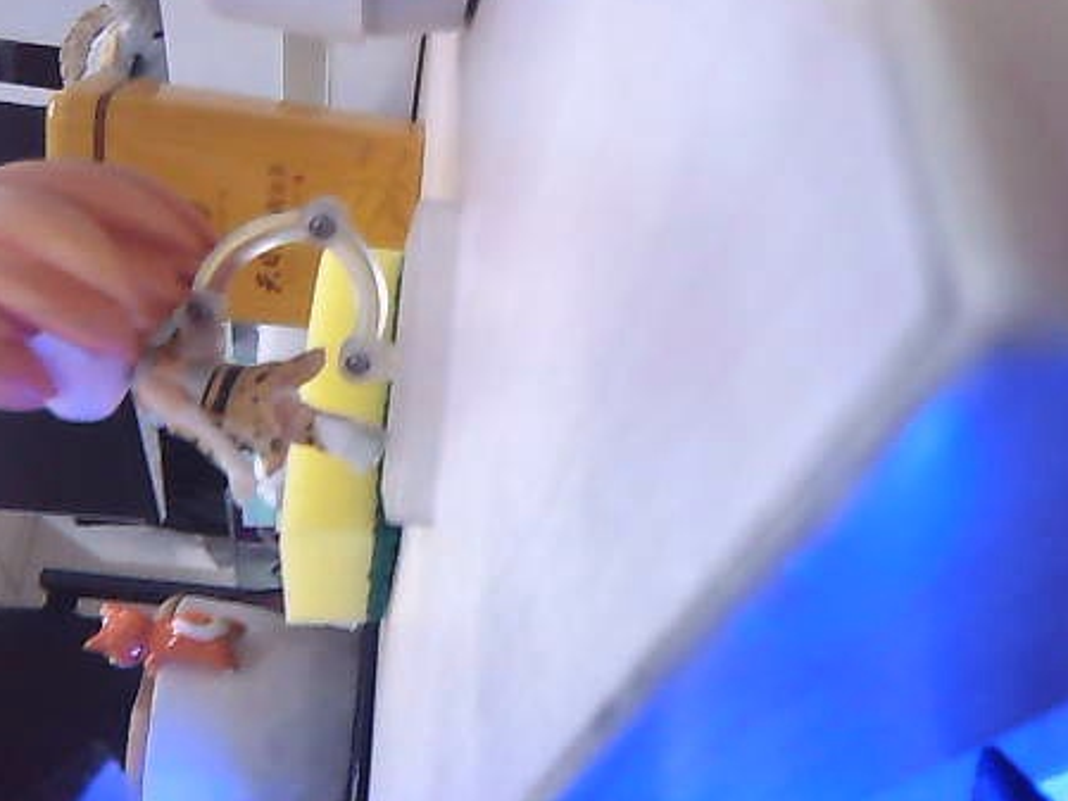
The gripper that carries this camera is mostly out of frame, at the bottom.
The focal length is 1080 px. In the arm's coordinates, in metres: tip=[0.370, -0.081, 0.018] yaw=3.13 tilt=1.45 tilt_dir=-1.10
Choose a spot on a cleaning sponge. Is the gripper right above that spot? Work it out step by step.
Cleaning sponge: at (336, 488)
Going straight down, the gripper lands at: (545, 764)
Error right in the image ~ -0.193 m
Error up in the image ~ 0.099 m
Image right, in the arm's axes = (cos(yaw), sin(yaw)) = (cos(3.13), sin(3.13)) = (-1.000, 0.012)
Image up, in the arm's axes = (-sin(yaw), cos(yaw)) = (-0.012, -1.000)
Move = error right * image right + error up * image up = -0.193 * (-1.000, 0.012) + 0.099 * (-0.012, -1.000) = (0.192, -0.101) m
Goal = tip + move = (0.370, -0.081) + (0.192, -0.101) = (0.562, -0.182) m
Length of the move = sqrt(0.192**2 + (-0.101)**2) = 0.217 m
Lined up (within 0.02 m)? 0.217 >= 0.02, so no
